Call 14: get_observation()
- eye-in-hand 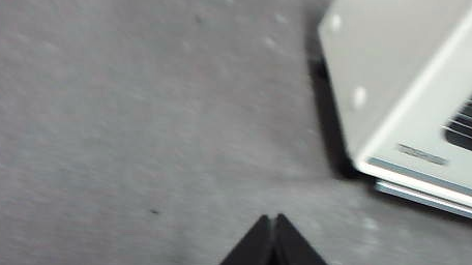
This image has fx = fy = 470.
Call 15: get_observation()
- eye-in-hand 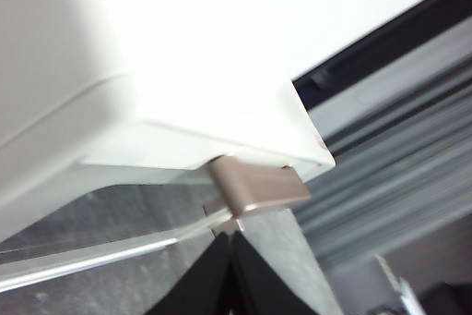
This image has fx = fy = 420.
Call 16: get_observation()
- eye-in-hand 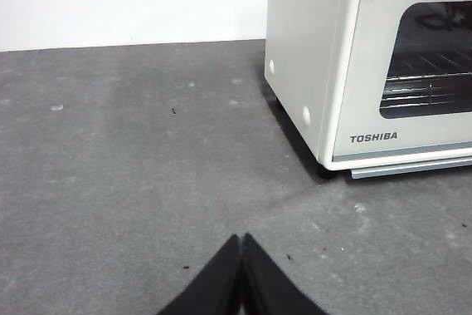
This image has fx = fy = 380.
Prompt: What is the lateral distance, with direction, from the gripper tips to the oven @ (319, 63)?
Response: 0.060 m to the right, roughly.

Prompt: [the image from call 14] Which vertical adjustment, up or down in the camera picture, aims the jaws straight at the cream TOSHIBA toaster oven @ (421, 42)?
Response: Shift up.

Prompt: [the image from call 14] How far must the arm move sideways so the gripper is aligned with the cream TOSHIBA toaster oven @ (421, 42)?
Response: 0.089 m to the right, more or less.

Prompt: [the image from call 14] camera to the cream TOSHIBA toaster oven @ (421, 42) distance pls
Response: Around 0.288 m.

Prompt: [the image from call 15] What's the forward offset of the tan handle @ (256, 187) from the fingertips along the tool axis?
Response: Looks like 0.075 m.

